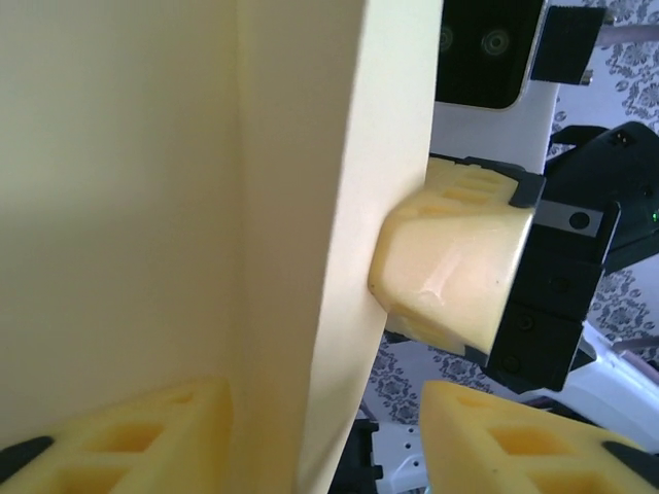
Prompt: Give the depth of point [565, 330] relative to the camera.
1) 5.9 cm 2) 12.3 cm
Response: 2) 12.3 cm

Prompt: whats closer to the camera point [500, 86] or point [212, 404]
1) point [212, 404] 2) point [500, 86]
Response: 1) point [212, 404]

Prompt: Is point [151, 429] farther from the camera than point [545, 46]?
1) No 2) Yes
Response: 1) No

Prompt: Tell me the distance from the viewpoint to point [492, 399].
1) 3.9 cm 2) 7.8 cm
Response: 2) 7.8 cm

